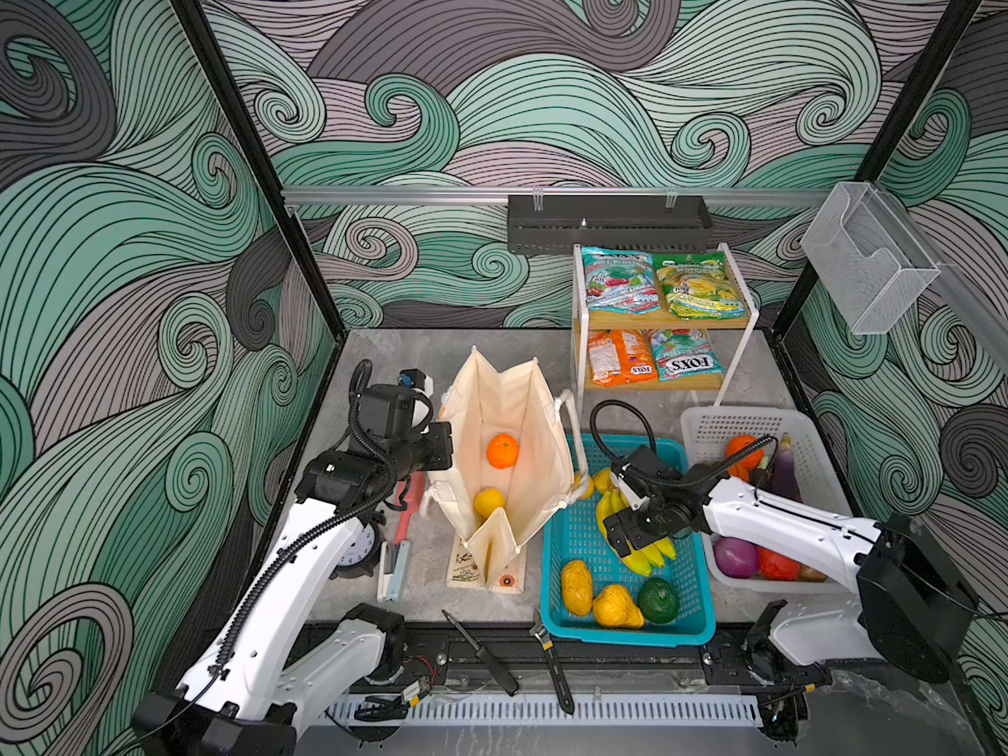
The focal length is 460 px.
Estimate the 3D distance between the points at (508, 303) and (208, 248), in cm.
63.5
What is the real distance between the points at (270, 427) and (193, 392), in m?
0.23
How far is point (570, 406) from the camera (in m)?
0.85
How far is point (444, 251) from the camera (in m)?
1.10
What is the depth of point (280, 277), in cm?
100.9
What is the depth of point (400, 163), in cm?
93.3
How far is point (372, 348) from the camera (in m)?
1.21
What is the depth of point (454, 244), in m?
1.08
